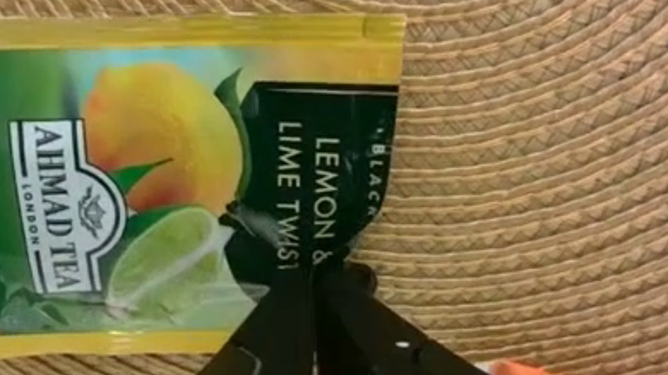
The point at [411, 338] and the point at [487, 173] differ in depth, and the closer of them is the point at [411, 338].
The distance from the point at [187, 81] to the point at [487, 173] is 5.6 centimeters.
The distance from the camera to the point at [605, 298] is 10.9 centimeters.
